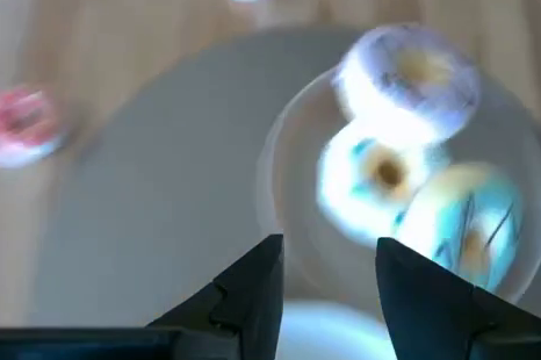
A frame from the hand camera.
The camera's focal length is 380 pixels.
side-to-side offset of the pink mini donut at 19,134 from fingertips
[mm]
Left 196 millimetres
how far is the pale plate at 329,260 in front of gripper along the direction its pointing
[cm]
11.5 centimetres
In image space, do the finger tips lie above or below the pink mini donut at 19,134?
Below
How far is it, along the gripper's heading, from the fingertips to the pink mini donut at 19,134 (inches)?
5.6 inches
